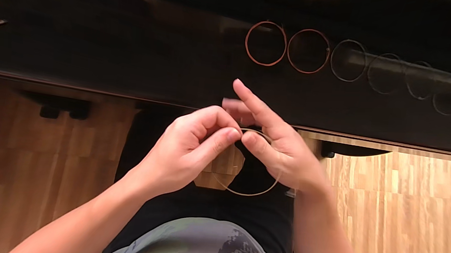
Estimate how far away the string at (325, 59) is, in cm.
34.0
